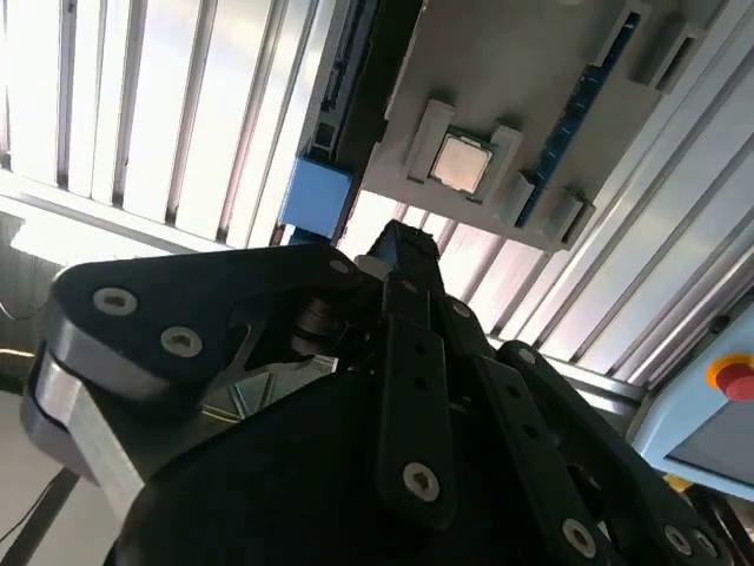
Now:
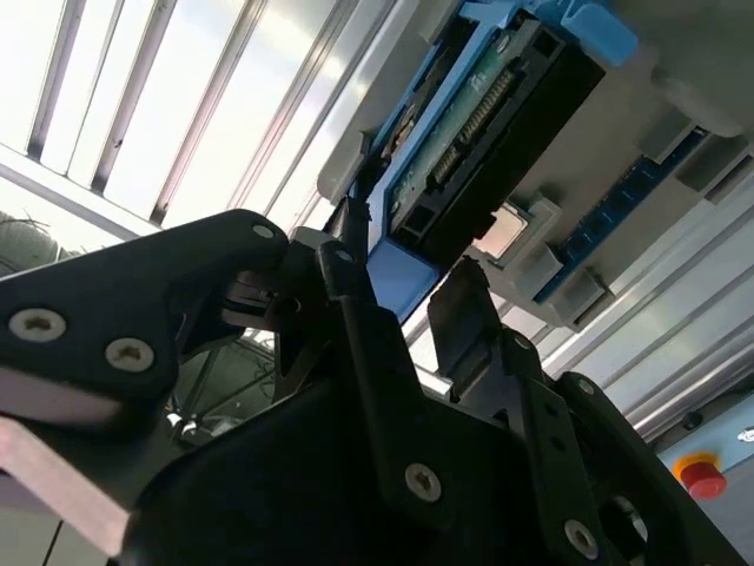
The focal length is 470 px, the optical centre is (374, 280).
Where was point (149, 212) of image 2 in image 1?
[163, 216]
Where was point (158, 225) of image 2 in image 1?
[173, 226]
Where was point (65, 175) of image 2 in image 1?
[90, 197]
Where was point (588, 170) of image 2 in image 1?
[538, 90]
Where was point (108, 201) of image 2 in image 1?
[129, 212]
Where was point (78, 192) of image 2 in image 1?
[103, 210]
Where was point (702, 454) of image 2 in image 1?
[733, 355]
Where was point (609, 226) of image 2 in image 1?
[566, 138]
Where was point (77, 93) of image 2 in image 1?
[84, 124]
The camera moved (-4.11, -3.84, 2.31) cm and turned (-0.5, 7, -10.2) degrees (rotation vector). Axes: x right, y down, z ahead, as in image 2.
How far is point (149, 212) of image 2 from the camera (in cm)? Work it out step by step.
In image 1: (163, 216)
Lens distortion: small
Corrected for the turn = (163, 216) rotated by (0.5, -7, 10.2) degrees = (106, 163)
Disparity in y = 163 - 212 = -49 px
Pixels from centre = 163 - 280 = -117 px
Depth = (focal length × move down - pixels from centre × move ahead) / disparity = (470 × (-3.84) - (-117) × 2.31) / (-49) = (-1804.8 - (-270.27)) / (-49) = -1534.53 / (-49) = 31.3 cm
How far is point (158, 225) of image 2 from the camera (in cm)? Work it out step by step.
In image 1: (173, 226)
Lens distortion: small
Corrected for the turn = (173, 226) rotated by (0.5, -7, 10.2) degrees = (115, 176)
Disparity in y = 176 - 225 = -49 px
Pixels from centre = 176 - 280 = -104 px
Depth = (focal length × move down - pixels from centre × move ahead) / disparity = (470 × (-3.84) - (-104) × 2.31) / (-49) = (-1804.8 - (-240.24)) / (-49) = -1564.56 / (-49) = 31.9 cm
